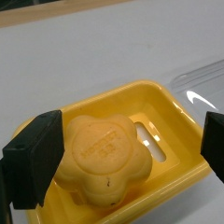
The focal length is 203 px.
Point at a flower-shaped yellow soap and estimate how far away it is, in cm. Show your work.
Pixel: (103, 158)
Endpoints: (94, 206), (117, 115)
Size in pixels = √((117 - 94)² + (206 - 115)²) = 94 px
True size ≈ 6.0 cm
Distance from the camera = focal length · true size / size in pixels = 203 · 6.0 / 94 = 13.0 cm
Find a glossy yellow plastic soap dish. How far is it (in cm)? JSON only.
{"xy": [175, 128], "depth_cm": 16.7}
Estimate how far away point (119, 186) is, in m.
0.12
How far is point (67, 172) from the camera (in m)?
0.12
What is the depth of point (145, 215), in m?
0.15
